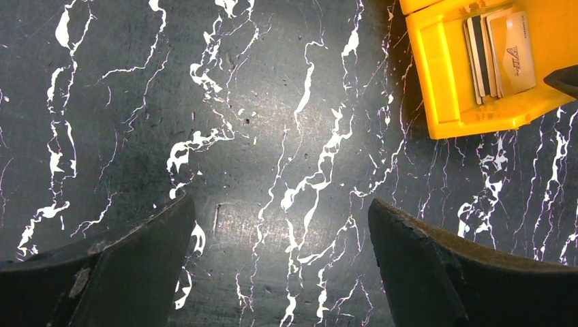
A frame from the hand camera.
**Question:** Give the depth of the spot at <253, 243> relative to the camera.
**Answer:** 27.6 centimetres

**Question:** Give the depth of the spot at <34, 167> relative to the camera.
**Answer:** 22.3 centimetres

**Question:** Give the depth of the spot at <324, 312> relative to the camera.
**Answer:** 30.3 centimetres

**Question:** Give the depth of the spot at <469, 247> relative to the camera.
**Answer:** 8.2 centimetres

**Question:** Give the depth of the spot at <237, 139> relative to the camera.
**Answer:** 26.4 centimetres

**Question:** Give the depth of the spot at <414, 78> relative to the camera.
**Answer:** 30.8 centimetres

